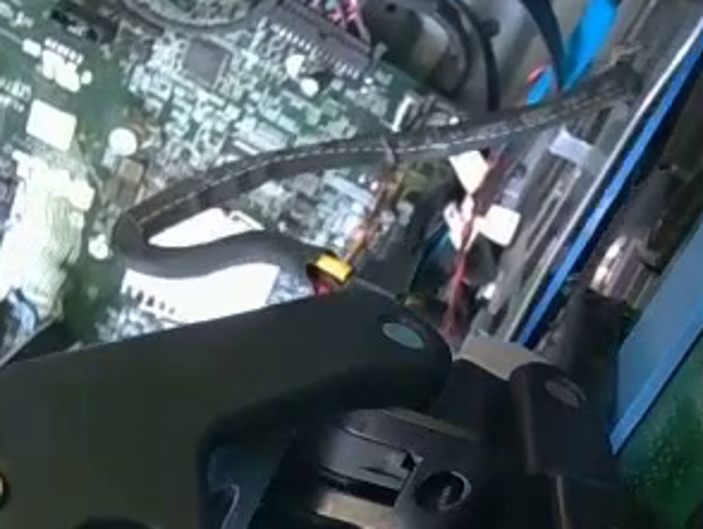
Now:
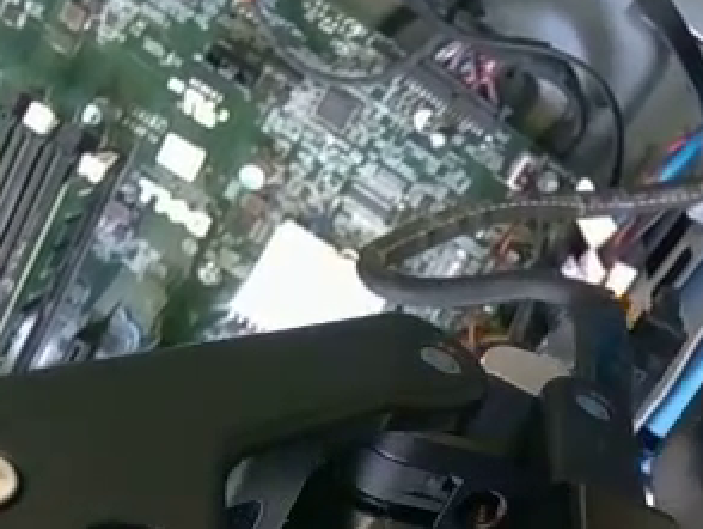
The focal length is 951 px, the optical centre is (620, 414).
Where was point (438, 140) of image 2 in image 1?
[312, 86]
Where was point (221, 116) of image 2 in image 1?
[84, 78]
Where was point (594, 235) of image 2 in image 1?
[469, 177]
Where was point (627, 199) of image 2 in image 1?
[439, 139]
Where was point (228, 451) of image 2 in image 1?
on the gripper
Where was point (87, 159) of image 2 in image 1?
out of view
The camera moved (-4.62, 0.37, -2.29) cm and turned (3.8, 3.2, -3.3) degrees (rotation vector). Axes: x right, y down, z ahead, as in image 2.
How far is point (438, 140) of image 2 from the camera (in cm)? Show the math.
In image 1: (312, 86)
Lens distortion: small
With the camera's turn undone = (312, 86) rotated by (-3.8, -3.2, 3.3) degrees = (277, 131)
Parallax in x = 277 − 438 = -161 px
Pixels from centre = 277 − 620 = -343 px
Depth = (focal length × move right − pixels from centre × move ahead) / parallax = (951 × (-4.62) − (-343) × (-2.29)) / (-161) = (-4393.62 − 785.47) / (-161) = -5179.09 / (-161) = 32.2 cm
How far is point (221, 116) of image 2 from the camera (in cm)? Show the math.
In image 1: (84, 78)
Lens distortion: too large to triangulate
Depth by eye ≈ 31.9 cm
